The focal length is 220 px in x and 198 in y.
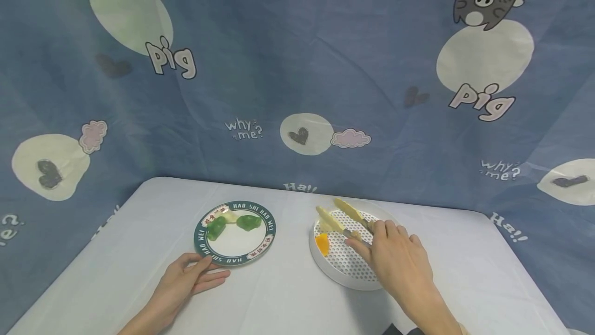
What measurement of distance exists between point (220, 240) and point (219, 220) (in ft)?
0.162

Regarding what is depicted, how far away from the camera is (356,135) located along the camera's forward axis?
52.0cm

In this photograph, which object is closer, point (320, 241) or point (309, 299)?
point (309, 299)

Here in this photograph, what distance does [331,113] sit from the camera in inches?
18.98

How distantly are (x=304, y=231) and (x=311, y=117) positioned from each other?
30.2 cm

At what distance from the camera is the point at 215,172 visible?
652mm

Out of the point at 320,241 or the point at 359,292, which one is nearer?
the point at 359,292

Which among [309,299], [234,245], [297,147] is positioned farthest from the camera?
[297,147]

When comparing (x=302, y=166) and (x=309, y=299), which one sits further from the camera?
(x=302, y=166)

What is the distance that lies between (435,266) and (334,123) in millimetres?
437

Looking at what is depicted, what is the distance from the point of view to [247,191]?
648 millimetres

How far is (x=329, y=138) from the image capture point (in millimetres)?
524

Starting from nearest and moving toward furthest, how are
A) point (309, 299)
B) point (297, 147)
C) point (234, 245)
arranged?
point (309, 299), point (234, 245), point (297, 147)

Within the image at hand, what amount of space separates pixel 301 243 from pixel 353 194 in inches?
9.24

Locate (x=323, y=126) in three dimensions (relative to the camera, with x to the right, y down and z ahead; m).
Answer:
(0.042, -0.101, 0.502)

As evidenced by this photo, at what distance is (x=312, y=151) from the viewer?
558mm

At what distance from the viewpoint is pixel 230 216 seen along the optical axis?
1.763 feet

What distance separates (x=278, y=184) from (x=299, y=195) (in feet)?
0.239

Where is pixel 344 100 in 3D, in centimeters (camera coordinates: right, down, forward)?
(8.2, -15.3, 46.5)

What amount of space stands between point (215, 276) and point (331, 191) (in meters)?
0.379

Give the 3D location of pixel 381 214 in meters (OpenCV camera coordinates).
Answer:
(0.199, 0.137, 0.588)

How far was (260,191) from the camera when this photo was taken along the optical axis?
655mm

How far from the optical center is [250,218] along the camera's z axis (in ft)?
1.762
